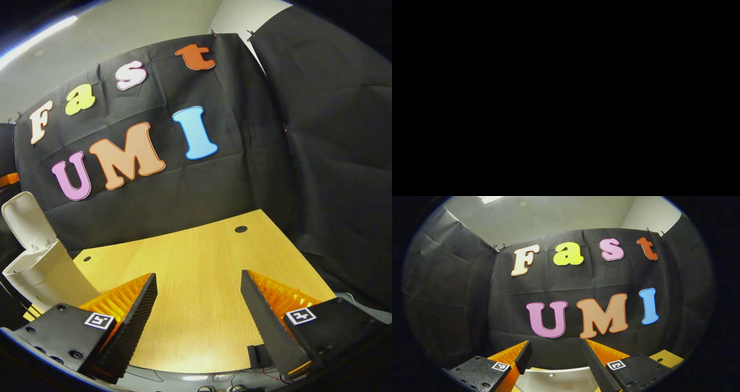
Find the depth of the surface at (568, 285). No need to be exact. Reply in plain English. That's 70 centimeters.
Out of the surface at (565, 236) and the surface at (541, 219), which is closer in? Reply in plain English. The surface at (565, 236) is nearer the lens.
Do you think the surface at (574, 227) or the surface at (553, 271) is closer to the camera? Reply in plain English. The surface at (553, 271) sits closer.
how far away is the surface at (544, 219) from the camera in this shot
No need to be exact. Reply in plain English. Close to 142 centimeters.
